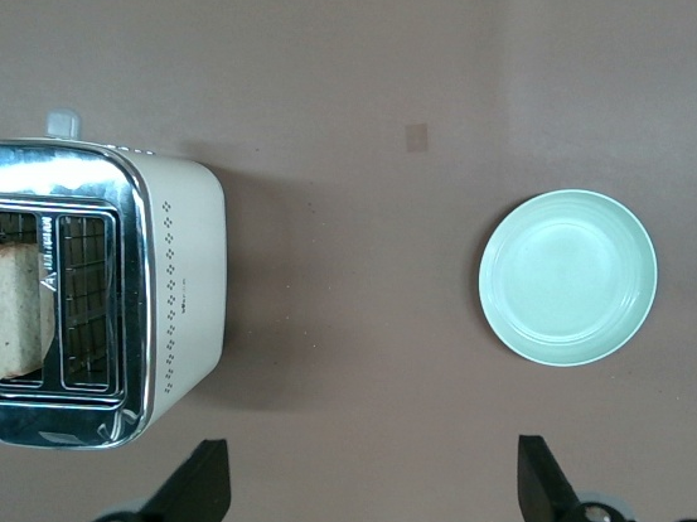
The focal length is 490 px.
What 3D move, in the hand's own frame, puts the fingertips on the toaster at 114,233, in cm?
Move 21.3 centimeters left, 6.7 centimeters up and 21.1 centimeters forward.
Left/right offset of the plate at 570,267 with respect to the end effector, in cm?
19.4 centimeters right, more or less.
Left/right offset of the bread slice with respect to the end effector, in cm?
28.8 centimeters left, more or less.
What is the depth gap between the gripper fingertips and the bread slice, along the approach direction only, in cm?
Estimated 21.6 centimeters.
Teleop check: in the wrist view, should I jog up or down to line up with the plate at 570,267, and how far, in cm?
Jog 2.3 centimeters up.
